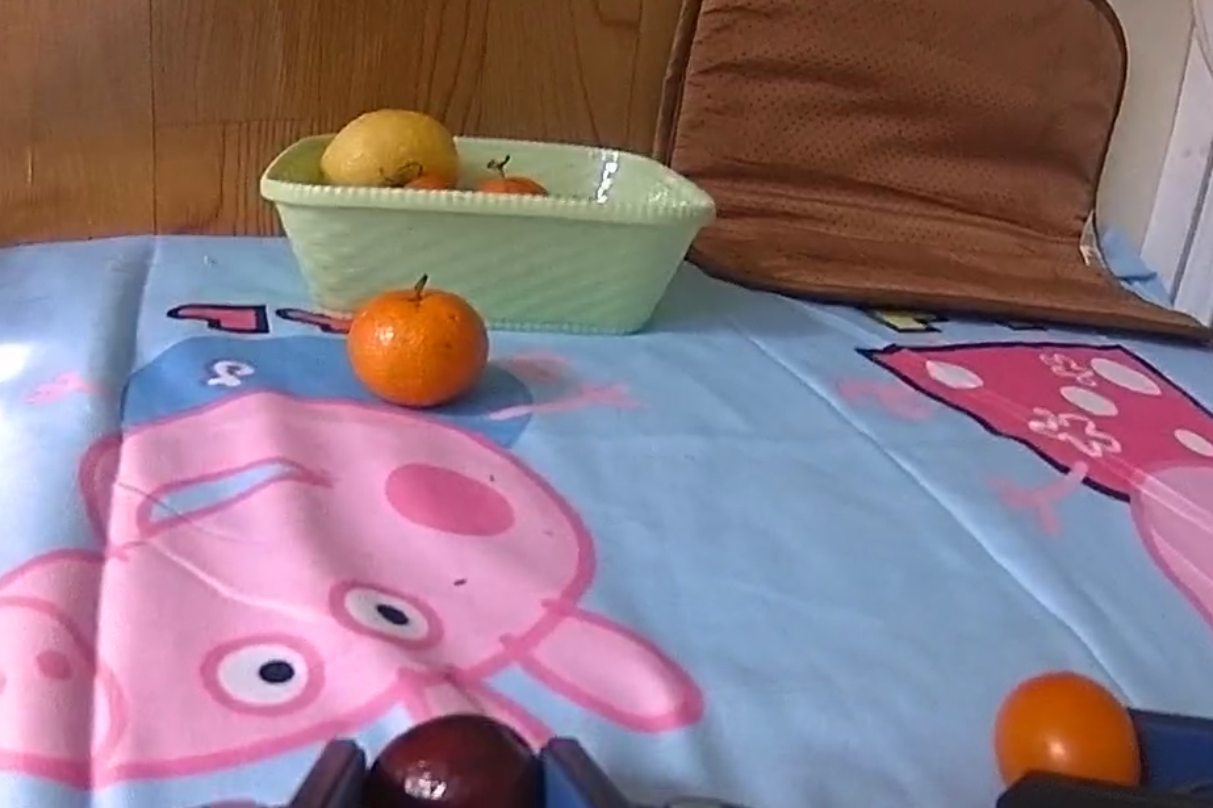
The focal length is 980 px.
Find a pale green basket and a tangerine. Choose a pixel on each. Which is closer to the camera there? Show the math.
Pale green basket: at (489, 246), depth: about 34.0 cm
Tangerine: at (417, 344), depth: about 28.4 cm
Comparison: 28.4 < 34.0
Answer: tangerine
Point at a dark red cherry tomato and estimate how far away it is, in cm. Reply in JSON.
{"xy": [452, 798], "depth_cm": 13.7}
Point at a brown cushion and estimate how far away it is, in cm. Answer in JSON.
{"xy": [903, 95], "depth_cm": 52.7}
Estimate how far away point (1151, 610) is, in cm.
23.7
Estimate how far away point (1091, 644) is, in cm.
22.3
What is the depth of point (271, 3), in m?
0.445
